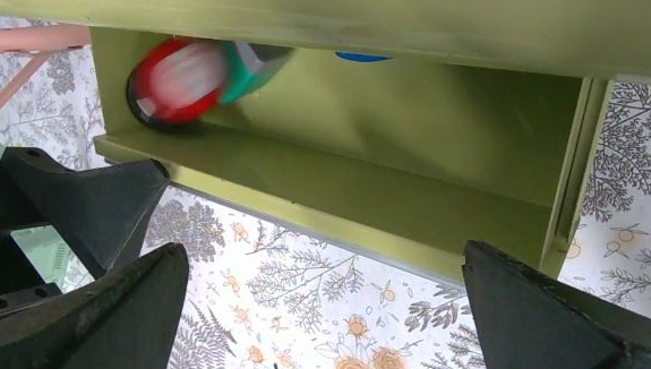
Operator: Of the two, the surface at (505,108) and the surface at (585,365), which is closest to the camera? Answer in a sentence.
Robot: The surface at (585,365) is closer.
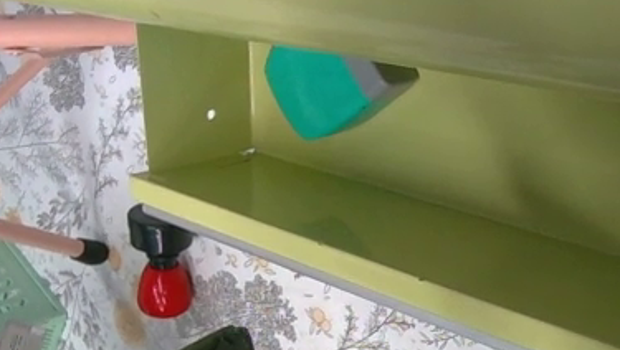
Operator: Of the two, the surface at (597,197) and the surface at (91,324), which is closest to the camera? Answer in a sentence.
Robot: The surface at (597,197) is closer.
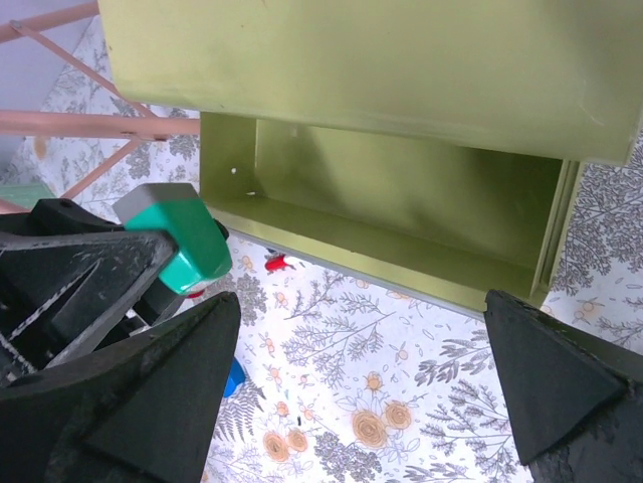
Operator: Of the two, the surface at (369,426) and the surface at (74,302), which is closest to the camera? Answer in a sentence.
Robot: The surface at (74,302) is closer.
